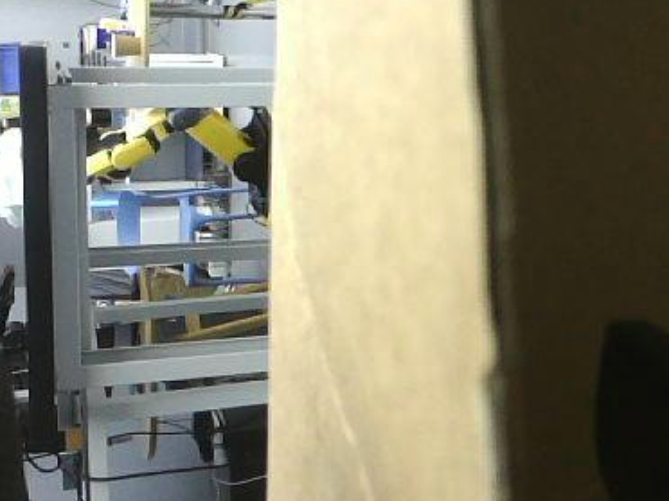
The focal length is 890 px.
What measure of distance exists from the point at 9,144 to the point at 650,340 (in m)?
3.044

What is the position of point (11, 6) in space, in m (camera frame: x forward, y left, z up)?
(6.716, 2.515, 1.905)

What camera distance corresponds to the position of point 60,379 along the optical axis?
2.104m

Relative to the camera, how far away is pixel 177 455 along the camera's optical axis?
324.0 centimetres

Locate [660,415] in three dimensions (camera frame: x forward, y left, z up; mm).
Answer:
(105, -36, -18)

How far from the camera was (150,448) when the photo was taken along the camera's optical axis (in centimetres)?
319.5

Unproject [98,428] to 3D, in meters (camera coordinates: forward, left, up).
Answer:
(2.370, 0.620, -0.464)

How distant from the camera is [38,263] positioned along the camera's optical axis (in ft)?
6.681

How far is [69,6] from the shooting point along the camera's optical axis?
6.816 m

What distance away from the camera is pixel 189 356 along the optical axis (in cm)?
213.3

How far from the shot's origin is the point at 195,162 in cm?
747.9

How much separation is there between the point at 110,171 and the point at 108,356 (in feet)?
10.339

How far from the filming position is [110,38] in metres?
5.203

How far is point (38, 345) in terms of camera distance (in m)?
2.082
